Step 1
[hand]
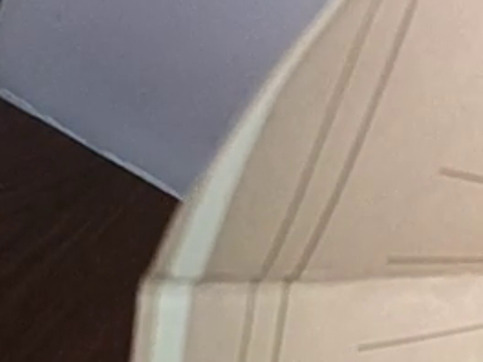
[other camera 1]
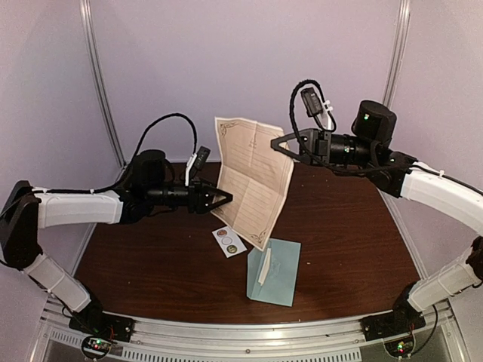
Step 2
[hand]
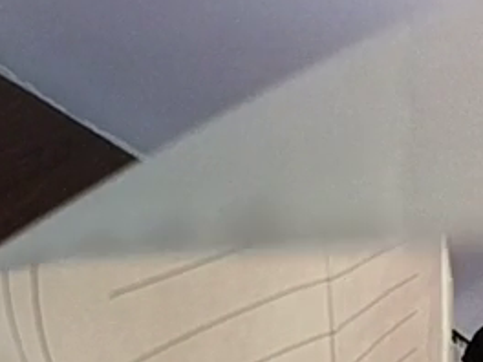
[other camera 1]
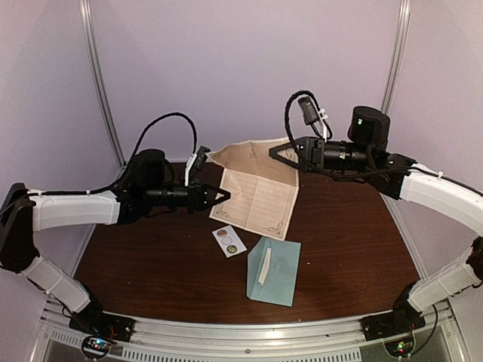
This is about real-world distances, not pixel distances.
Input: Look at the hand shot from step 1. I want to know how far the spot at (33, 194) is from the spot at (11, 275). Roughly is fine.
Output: roughly 13 centimeters
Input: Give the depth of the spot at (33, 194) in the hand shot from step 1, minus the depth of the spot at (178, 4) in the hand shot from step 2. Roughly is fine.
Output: -11 centimeters
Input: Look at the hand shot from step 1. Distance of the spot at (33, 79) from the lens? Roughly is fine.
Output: roughly 80 centimeters
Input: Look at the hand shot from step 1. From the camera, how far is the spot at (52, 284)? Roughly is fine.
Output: roughly 50 centimeters
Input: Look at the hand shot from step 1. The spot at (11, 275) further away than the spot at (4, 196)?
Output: nope
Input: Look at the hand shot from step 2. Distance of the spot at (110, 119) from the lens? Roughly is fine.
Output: roughly 77 centimeters
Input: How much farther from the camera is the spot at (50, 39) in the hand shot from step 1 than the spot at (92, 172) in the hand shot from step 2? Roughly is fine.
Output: 13 centimeters
